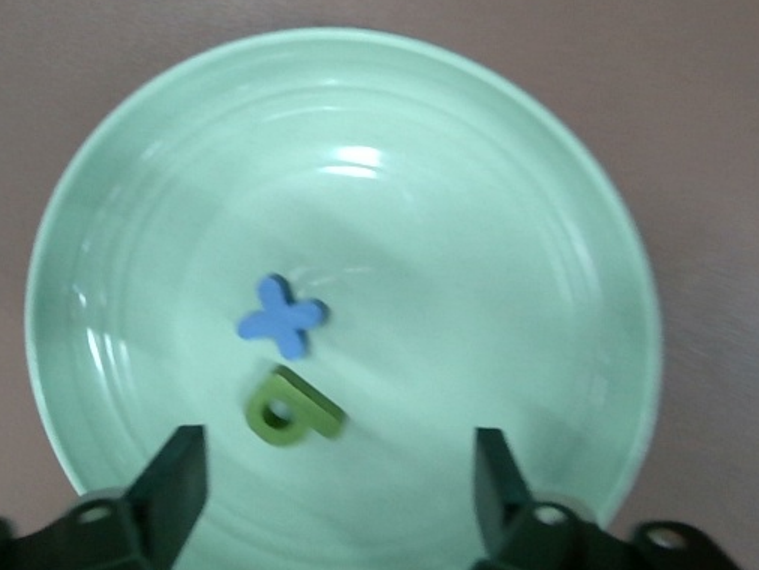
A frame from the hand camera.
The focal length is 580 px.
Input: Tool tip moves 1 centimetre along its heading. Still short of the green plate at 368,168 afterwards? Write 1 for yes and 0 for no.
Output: 1
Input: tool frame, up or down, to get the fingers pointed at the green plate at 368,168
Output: up
